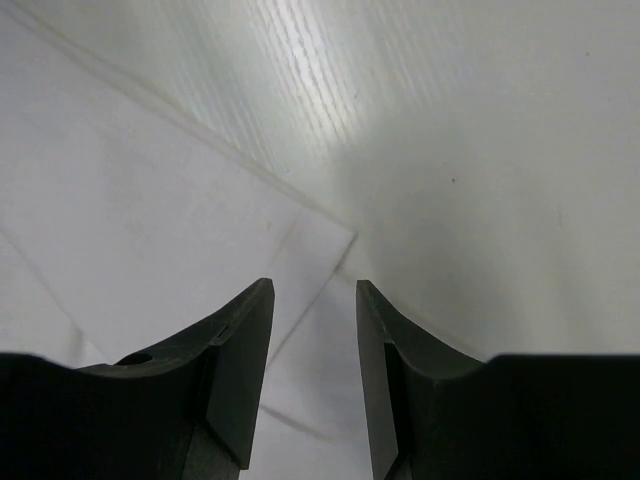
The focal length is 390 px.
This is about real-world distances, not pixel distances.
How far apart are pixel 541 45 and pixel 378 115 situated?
82 mm

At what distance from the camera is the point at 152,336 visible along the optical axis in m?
0.232

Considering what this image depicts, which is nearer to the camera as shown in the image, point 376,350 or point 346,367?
point 376,350

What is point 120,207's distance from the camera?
8.55 inches

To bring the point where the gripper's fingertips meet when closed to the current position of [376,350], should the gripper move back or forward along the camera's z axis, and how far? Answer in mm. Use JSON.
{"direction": "back", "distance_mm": 64}

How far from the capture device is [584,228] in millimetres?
199

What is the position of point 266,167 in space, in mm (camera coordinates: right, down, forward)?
(-33, -37, 206)

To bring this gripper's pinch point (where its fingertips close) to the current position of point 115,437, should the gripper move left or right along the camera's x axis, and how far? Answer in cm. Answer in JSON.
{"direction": "left", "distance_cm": 2.0}

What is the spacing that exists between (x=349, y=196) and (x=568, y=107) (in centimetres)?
11.5

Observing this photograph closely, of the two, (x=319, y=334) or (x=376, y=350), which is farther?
(x=319, y=334)

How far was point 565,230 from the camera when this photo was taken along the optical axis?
200 millimetres

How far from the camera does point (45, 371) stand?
3.6 cm

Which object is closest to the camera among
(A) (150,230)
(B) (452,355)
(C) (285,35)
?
(B) (452,355)

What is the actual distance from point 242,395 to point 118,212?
0.536 ft

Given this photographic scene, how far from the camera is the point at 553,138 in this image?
0.628 ft

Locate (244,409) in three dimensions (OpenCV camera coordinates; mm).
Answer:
(-22, 44, 100)

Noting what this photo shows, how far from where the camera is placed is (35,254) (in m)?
0.228

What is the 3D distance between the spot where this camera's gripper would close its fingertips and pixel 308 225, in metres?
0.067

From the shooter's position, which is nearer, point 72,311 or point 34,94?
point 34,94

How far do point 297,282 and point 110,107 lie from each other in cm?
13.6

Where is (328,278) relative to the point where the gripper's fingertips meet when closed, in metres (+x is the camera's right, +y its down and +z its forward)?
(0.006, 0.004, 0.066)

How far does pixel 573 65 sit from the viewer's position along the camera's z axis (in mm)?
184

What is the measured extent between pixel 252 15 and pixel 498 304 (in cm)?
19.5

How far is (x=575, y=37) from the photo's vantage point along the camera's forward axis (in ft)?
0.595

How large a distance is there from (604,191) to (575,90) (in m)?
0.052

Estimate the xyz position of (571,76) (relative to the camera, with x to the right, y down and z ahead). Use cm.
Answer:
(11.6, -7.7, 18.5)

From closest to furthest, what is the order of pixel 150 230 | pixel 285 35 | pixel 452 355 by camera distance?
pixel 452 355 < pixel 285 35 < pixel 150 230
